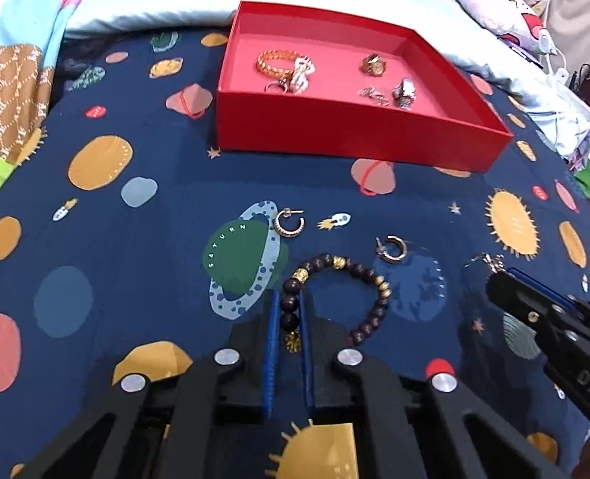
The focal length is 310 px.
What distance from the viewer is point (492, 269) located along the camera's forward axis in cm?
19.1

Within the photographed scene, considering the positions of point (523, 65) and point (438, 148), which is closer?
point (438, 148)

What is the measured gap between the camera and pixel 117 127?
0.204 metres

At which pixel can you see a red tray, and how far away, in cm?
(359, 134), 20.0 cm

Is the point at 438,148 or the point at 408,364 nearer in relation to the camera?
the point at 408,364

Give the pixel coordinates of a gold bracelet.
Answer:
[276,61]

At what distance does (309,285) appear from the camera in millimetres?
164

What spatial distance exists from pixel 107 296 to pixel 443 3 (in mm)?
1168

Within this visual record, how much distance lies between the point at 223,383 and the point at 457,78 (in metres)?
0.346

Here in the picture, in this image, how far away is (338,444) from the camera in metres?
0.121

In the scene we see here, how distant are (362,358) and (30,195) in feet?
0.755

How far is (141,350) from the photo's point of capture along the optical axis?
0.422 feet

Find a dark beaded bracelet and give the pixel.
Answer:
(354, 293)

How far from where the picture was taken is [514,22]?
61.1 cm

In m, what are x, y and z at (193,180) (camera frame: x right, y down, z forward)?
(-0.066, -0.038, 0.188)

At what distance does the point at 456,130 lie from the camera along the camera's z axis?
0.198 metres

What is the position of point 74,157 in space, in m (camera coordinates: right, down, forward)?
(-0.167, -0.059, 0.181)

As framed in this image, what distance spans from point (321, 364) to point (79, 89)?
329 millimetres

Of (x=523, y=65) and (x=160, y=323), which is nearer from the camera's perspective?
(x=160, y=323)

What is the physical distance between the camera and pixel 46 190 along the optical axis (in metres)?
0.162
